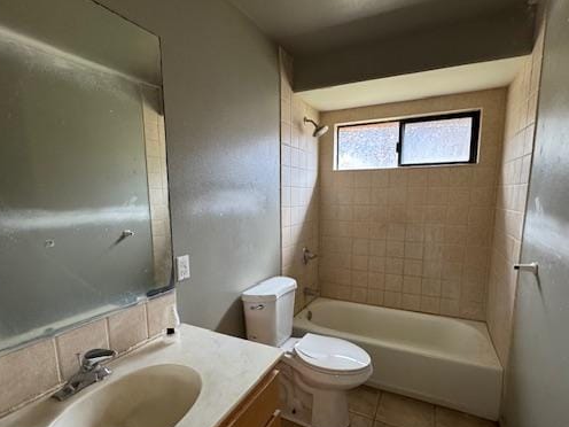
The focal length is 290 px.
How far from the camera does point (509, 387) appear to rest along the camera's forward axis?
147cm

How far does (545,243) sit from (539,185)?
0.92 ft

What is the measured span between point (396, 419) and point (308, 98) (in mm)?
2344

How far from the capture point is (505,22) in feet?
5.47

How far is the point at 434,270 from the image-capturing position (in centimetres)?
237

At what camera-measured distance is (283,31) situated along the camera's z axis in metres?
1.90

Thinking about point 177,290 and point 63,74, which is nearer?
point 63,74

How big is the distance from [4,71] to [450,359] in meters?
2.39

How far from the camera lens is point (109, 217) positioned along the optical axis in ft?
3.47

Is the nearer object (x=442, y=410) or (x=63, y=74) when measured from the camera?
(x=63, y=74)

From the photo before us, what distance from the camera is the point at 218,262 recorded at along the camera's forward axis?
60.6 inches

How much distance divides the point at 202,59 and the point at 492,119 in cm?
204

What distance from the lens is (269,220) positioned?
1.99 meters

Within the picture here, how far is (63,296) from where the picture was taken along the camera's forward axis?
2.98ft

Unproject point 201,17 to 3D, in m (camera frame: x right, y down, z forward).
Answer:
(-0.38, -0.90, 1.46)

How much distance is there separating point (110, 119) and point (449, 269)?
2.45m

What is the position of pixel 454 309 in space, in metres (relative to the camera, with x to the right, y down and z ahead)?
(1.41, 0.80, 2.31)

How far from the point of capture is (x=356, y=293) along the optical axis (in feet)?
8.79

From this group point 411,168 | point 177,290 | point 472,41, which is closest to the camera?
point 177,290

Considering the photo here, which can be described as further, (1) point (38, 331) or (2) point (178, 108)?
(2) point (178, 108)

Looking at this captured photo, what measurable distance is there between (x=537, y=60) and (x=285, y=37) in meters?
1.39

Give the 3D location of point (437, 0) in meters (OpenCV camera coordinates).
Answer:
(0.80, -1.10, 1.60)

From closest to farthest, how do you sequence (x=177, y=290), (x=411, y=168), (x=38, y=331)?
(x=38, y=331) → (x=177, y=290) → (x=411, y=168)
